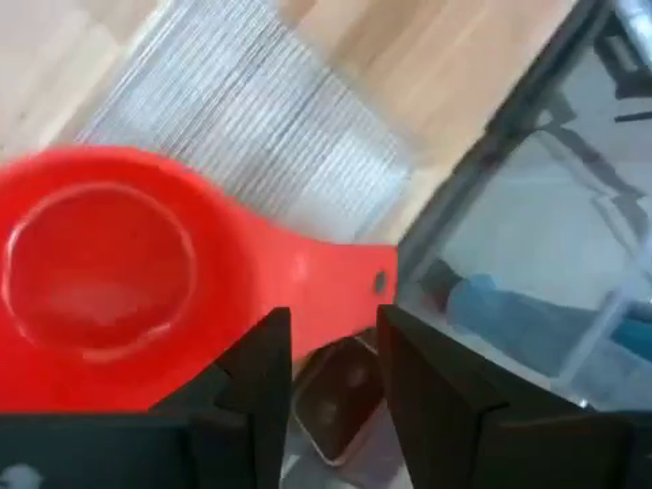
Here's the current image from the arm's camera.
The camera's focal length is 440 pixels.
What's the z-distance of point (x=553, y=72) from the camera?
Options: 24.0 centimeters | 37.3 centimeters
24.0 centimeters
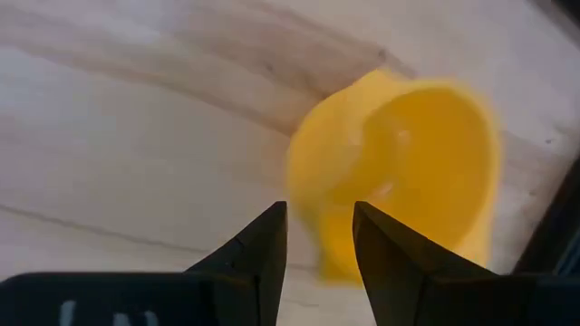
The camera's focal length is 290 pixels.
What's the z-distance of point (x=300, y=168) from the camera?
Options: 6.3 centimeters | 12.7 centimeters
12.7 centimeters
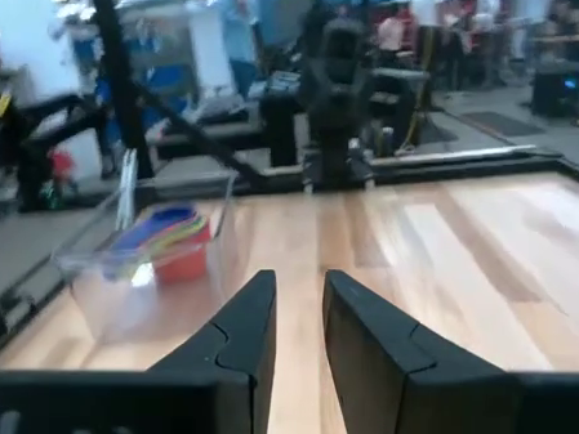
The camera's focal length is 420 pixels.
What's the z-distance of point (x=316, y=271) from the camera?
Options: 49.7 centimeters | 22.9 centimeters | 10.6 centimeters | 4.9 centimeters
49.7 centimeters
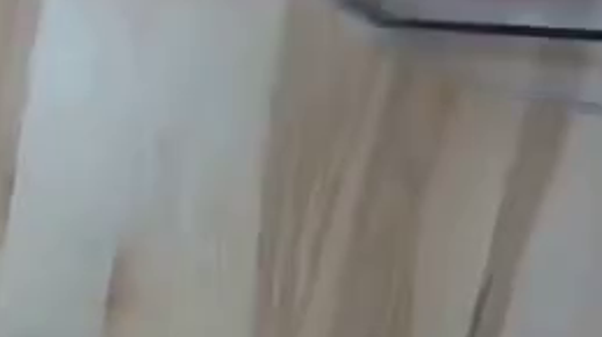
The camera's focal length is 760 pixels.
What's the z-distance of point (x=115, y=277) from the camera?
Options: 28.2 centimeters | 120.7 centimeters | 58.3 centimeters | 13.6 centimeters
28.2 centimeters
